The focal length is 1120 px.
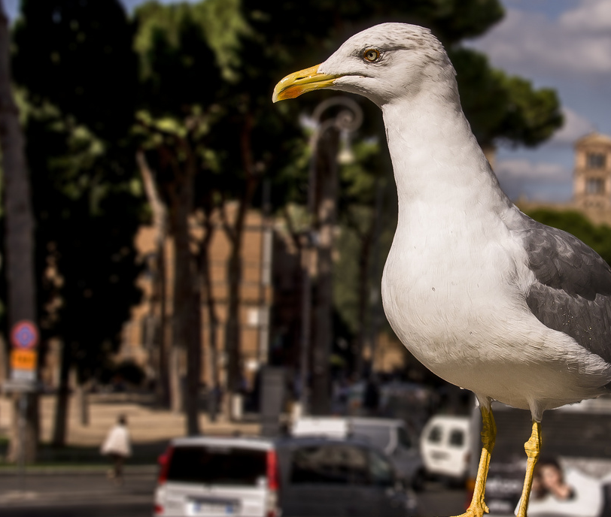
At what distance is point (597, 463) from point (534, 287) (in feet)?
45.5

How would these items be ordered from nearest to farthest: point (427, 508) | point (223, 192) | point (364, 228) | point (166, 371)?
point (427, 508), point (223, 192), point (166, 371), point (364, 228)

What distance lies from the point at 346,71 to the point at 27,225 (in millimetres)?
26994

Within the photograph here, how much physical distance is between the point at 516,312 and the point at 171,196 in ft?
141

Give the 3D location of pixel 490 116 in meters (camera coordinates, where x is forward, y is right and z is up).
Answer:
(38.27, 6.33, 4.86)

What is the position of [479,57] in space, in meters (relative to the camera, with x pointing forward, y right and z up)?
(38.03, 5.93, 6.85)

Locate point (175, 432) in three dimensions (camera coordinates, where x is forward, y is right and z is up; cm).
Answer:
(4323, -496, -667)

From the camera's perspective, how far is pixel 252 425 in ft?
154

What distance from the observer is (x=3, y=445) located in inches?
1439

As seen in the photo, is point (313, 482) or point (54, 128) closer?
point (313, 482)

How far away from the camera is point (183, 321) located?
48.2m

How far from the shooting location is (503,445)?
13852mm

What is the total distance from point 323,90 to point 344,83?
0.06 metres

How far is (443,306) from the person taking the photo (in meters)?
1.00

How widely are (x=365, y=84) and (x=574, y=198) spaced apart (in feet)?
10.9

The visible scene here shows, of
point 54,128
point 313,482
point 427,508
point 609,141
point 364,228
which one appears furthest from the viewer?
point 364,228

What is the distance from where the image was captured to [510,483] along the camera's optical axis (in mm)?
13108

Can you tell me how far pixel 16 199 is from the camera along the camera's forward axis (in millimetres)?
26743

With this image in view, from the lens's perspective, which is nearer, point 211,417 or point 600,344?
point 600,344

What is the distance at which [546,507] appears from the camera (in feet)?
46.4

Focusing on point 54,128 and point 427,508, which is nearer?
point 427,508

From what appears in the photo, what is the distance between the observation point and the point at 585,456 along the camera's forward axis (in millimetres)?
14388

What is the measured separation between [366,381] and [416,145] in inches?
1953
